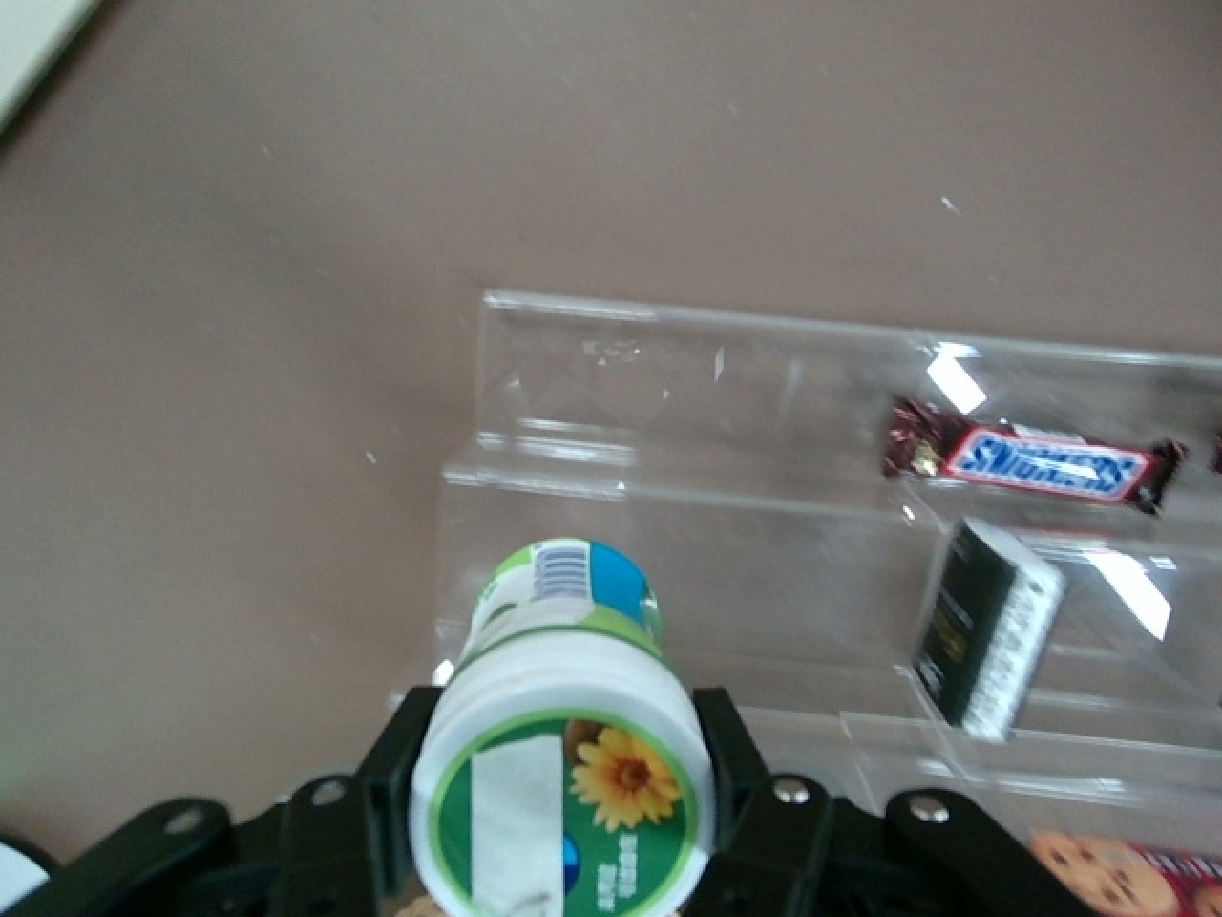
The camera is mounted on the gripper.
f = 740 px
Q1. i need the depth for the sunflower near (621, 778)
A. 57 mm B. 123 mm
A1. B.

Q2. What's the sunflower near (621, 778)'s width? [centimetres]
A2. 1.3 cm

